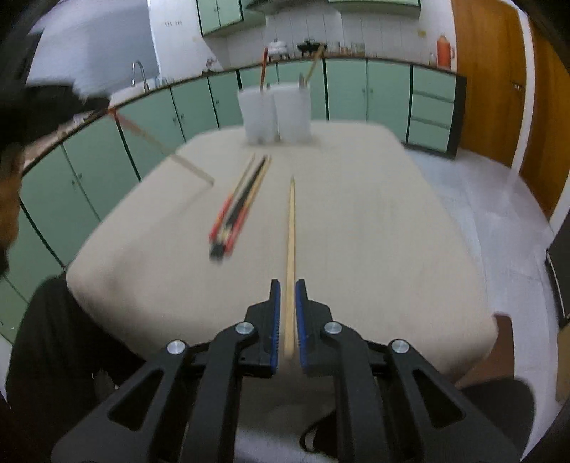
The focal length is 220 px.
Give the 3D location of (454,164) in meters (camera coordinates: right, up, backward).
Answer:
(1.422, 0.587, -1.374)

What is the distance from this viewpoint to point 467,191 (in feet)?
3.55

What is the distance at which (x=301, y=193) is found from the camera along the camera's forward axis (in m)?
0.29

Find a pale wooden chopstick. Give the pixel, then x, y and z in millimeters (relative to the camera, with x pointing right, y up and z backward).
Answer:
(291, 228), at (6, 5, -232)

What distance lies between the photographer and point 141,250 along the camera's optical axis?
0.24 m

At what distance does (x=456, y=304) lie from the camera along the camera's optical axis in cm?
14.2

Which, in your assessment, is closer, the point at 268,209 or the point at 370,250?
the point at 370,250

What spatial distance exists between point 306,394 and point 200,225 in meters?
0.22

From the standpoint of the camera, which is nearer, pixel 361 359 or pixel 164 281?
pixel 361 359

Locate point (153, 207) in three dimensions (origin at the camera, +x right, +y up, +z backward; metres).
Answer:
(-0.218, 0.042, -0.312)

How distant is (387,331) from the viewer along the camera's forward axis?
142 mm

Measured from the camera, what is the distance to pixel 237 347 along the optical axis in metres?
0.07

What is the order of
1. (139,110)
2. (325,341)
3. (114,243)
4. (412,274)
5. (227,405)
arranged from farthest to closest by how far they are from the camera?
(139,110)
(114,243)
(412,274)
(325,341)
(227,405)

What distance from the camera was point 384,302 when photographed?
0.526 ft

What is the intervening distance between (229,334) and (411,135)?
6.478 feet

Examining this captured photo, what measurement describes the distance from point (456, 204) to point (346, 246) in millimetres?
1239

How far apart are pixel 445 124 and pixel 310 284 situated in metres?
1.89

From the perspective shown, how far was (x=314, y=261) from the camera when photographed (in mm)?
201
